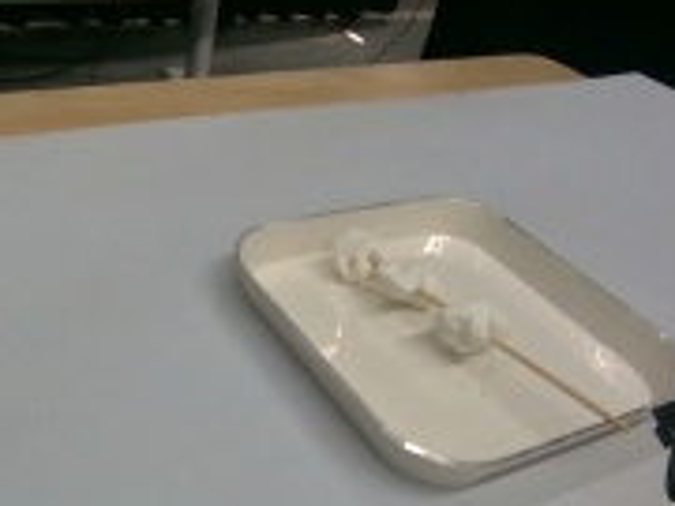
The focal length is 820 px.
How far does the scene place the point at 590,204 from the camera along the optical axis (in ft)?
1.637

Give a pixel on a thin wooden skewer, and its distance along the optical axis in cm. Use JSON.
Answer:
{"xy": [560, 384], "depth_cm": 34.4}

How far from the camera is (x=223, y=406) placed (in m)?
0.292

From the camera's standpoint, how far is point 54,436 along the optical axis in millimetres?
260

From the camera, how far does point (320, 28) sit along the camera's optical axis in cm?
268.2

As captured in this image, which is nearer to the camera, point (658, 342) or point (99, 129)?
point (658, 342)

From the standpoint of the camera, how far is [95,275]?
1.112 ft

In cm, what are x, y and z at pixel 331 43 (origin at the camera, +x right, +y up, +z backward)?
(-3.2, 64.4, -259.3)

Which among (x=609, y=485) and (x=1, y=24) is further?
(x=1, y=24)

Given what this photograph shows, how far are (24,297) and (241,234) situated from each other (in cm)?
9.7

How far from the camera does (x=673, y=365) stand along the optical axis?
13.92 inches

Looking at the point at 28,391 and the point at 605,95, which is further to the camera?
the point at 605,95

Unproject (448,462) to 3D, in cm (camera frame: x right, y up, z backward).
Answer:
(3.5, -6.9, -27.1)

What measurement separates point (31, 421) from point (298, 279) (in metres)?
0.143

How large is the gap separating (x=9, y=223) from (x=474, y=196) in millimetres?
255

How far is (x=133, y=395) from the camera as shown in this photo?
28.5 cm

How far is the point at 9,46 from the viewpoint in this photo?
6.728 ft

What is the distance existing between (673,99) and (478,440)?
463 mm
